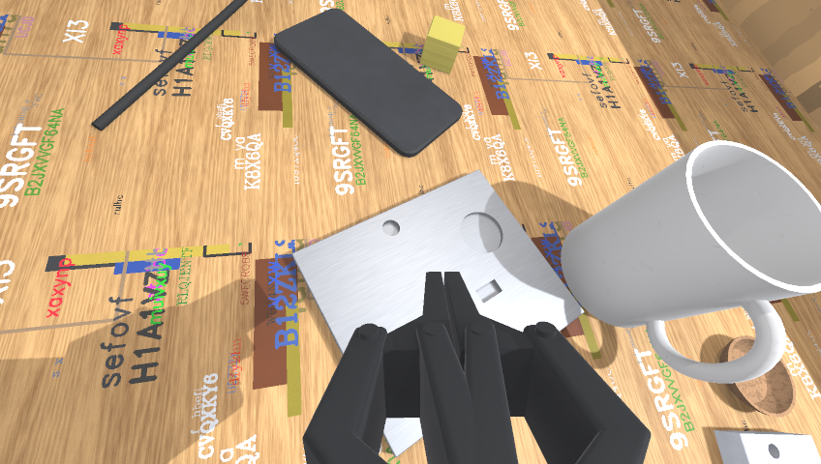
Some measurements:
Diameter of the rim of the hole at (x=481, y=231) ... 3 cm
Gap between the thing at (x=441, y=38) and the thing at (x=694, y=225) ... 18 cm
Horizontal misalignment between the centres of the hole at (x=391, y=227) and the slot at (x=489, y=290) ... 8 cm
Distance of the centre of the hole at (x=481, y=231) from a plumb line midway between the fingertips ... 9 cm
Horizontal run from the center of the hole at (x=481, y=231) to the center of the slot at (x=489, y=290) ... 4 cm
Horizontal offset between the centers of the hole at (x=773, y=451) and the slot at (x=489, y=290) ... 20 cm
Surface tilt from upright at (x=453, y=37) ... 89°
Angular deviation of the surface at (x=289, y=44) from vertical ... 89°
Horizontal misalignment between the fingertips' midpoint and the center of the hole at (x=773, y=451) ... 24 cm
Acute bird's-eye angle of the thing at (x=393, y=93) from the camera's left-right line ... 41°
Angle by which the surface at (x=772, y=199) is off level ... 90°
